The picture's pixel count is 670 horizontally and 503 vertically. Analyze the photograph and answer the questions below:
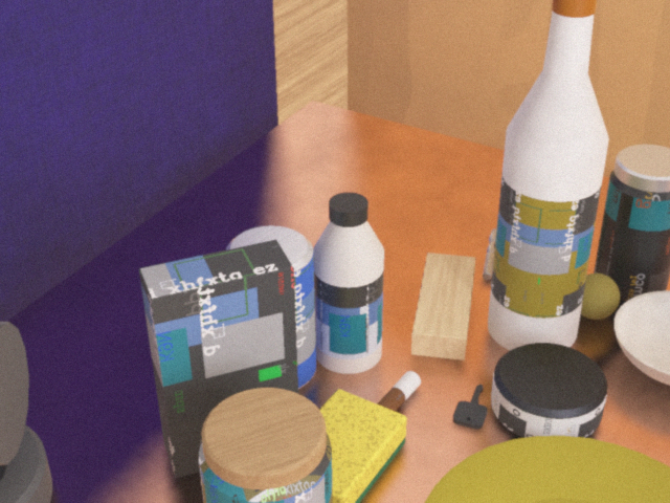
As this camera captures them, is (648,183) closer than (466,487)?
No

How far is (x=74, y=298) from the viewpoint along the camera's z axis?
907mm

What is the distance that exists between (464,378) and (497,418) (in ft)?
0.179

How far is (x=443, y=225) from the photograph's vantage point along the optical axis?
39.42 inches

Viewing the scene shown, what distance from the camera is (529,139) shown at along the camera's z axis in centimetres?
73.9

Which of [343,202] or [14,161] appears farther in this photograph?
[14,161]

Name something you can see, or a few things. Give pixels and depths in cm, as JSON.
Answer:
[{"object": "jar", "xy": [643, 218], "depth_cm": 84.1}, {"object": "can", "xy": [549, 391], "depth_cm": 74.9}]

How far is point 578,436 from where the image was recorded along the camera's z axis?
2.448 feet

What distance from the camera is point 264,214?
102.2 cm

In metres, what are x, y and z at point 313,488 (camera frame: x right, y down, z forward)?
(-0.013, 0.141, 0.601)

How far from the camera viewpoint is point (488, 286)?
0.917m

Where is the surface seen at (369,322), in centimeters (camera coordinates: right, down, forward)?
(2.7, 5.6, 79.6)

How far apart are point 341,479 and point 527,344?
7.81 inches

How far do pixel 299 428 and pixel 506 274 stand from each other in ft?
0.883

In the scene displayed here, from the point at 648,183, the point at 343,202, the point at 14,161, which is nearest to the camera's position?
the point at 343,202

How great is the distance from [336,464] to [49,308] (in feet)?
1.098

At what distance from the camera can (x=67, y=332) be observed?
866mm

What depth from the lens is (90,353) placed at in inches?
33.20
